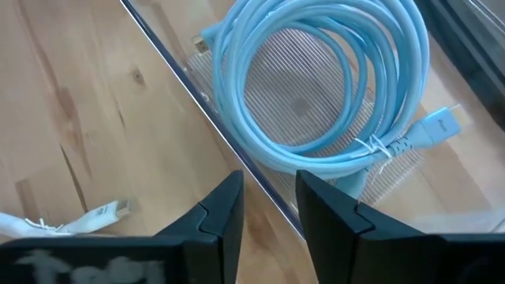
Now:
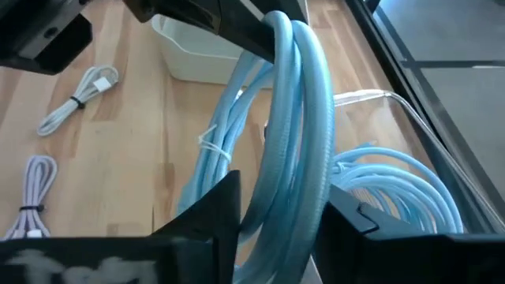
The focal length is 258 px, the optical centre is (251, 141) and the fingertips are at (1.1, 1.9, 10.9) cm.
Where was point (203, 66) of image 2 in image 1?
out of view
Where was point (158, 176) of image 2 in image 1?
[53, 107]
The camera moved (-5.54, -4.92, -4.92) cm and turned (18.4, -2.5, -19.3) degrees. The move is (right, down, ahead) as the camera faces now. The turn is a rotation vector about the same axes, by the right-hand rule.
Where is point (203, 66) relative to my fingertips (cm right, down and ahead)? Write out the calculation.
Match in image 1: out of view, so can't triangulate
Estimated depth ≈ 33.4 cm
Right of the camera = (x - centre x) · depth / focal length = (203 - 251) · 33.4 / 258 = -6.2 cm
Down from the camera = (y - centre y) · depth / focal length = (66 - 141) · 33.4 / 258 = -9.7 cm
Offset = (right, down, depth) - fingertips = (-6.2, -9.7, 33.4) - (1.1, 1.9, 10.9) = (-7.3, -11.6, 22.5) cm
Between the fingers? no
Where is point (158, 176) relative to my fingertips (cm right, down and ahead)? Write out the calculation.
Match in image 1: (53, 107)
Lens distortion: small
With the camera's turn undone = (53, 107) rotated by (-18.4, 2.5, 19.3) degrees = (83, 130)
Parallax in x = 83 - 158 = -75 px
Pixels from centre = 83 - 251 = -168 px
Depth = (focal length · move right - pixels from centre · move ahead) / parallax = (258 · (-5.54) - (-168) · (-4.92)) / (-75) = (-1429.32 - 826.56) / (-75) = -2255.88 / (-75) = 30.1 cm
Right of the camera = (x - centre x) · depth / focal length = (158 - 251) · 30.1 / 258 = -10.9 cm
Down from the camera = (y - centre y) · depth / focal length = (176 - 141) · 30.1 / 258 = 4.1 cm
Offset = (right, down, depth) - fingertips = (-10.9, 4.1, 30.1) - (1.1, 1.9, 10.9) = (-12.0, 2.2, 19.2) cm
Between the fingers? no
